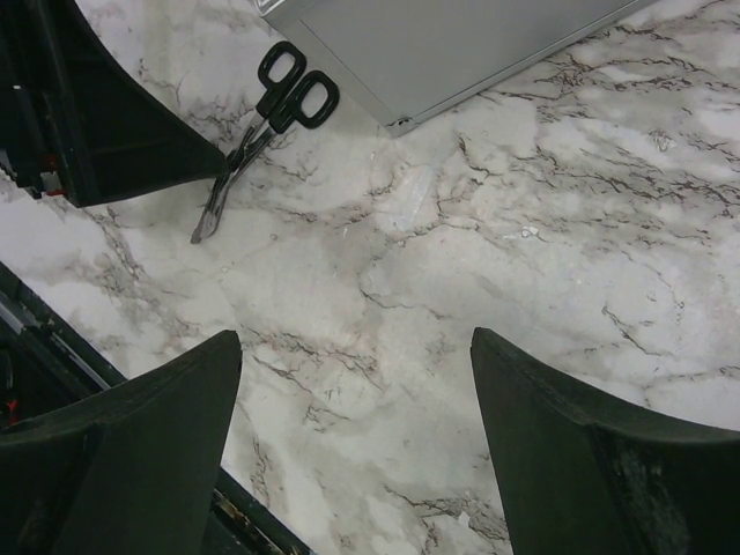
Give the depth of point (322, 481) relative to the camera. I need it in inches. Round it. Close to 10 inches.
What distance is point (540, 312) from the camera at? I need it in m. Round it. Depth: 0.22 meters.
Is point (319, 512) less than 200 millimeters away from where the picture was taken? No
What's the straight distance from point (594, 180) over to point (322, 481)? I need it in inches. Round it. 9 inches or so.
